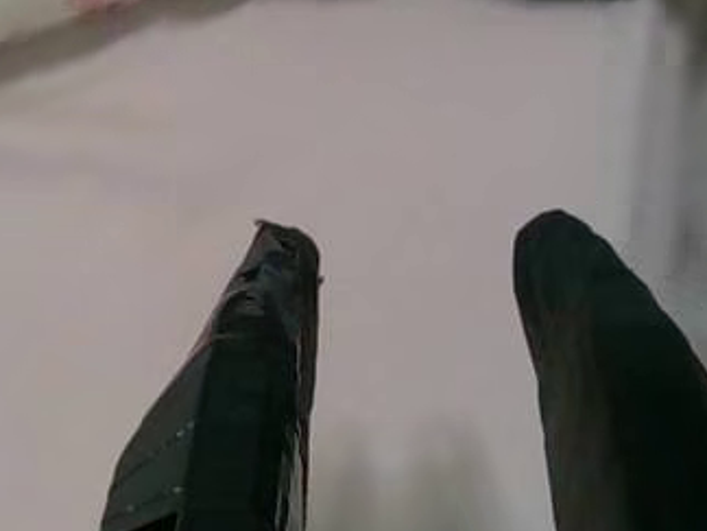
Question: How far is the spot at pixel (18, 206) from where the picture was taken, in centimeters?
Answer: ~36.8 cm

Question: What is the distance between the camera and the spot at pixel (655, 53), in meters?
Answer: ~0.348 m

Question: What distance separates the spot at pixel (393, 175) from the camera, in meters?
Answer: ~0.350 m

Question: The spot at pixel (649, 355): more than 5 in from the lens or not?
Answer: Nope

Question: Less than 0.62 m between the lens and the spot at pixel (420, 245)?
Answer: Yep

